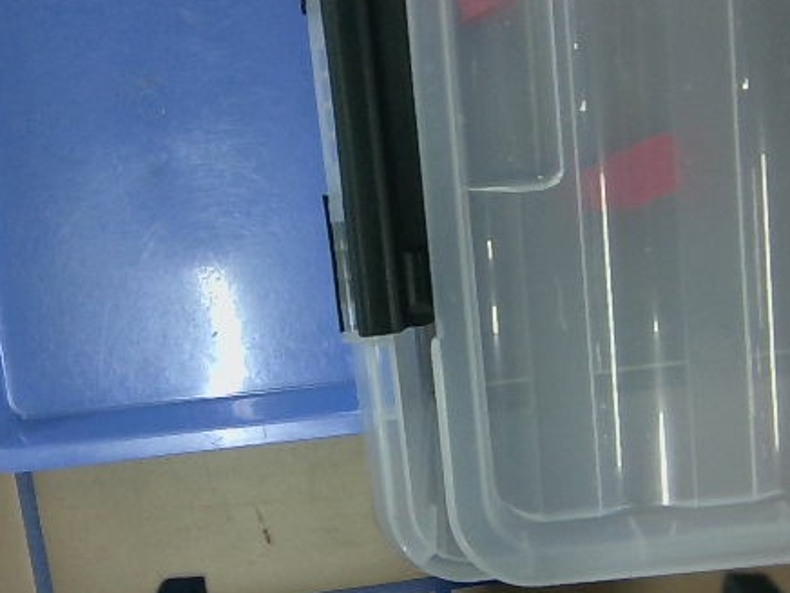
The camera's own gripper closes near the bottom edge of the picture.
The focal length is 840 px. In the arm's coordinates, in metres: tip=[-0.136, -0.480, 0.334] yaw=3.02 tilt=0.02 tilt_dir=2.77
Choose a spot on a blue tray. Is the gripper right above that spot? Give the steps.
Blue tray: at (93, 31)
Where the gripper would land: (430, 383)
Error right in the image ≈ -0.178 m
Error up in the image ≈ 0.164 m
Image right, in the arm's axes = (cos(yaw), sin(yaw)) = (cos(3.02), sin(3.02)) = (-0.993, 0.121)
Image up, in the arm's axes = (-sin(yaw), cos(yaw)) = (-0.121, -0.993)
Move = error right * image right + error up * image up = -0.178 * (-0.993, 0.121) + 0.164 * (-0.121, -0.993) = (0.157, -0.184) m
New position = tip + move = (-0.136, -0.480) + (0.157, -0.184) = (0.021, -0.664) m
Distance to move = sqrt(0.157^2 + (-0.184)^2) = 0.242 m
Lined up (within 0.02 m)? 0.242 >= 0.02, so no
